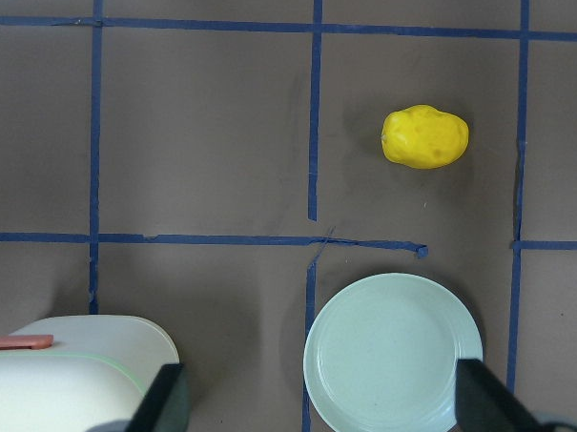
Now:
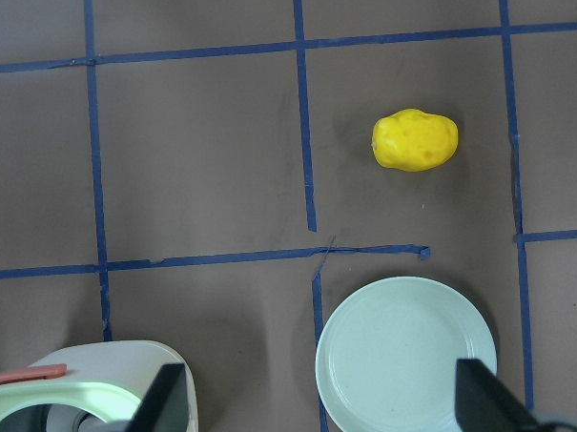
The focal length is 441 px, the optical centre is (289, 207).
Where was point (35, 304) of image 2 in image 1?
[20, 270]
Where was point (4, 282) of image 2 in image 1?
out of view
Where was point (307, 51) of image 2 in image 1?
[324, 34]
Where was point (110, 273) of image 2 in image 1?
[100, 244]
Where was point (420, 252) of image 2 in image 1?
[417, 250]
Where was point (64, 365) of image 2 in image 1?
[50, 336]
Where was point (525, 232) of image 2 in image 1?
[523, 239]
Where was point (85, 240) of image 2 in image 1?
[77, 209]
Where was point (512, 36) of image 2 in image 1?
[530, 42]
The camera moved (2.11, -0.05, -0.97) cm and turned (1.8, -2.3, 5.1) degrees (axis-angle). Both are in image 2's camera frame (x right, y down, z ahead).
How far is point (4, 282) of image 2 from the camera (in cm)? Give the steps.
Same point in image 1: out of view, so can't triangulate
Depth ≈ 51.2 cm
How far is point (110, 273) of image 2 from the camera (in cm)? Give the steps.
Same point in image 1: (100, 244)
Lens distortion: small
Without the rotation = (100, 244) rotated by (-1.8, 2.3, -5.1) degrees = (125, 273)
Disparity in x = 125 - 110 = 15 px
Pixels from centre = 125 - 289 = -164 px
Depth = (focal length × move right - pixels from centre × move ahead) / disparity = (441 × 2.11 - (-164) × (-0.97)) / 15 = (930.51 - 159.08) / 15 = 771.43 / 15 = 51.4 cm
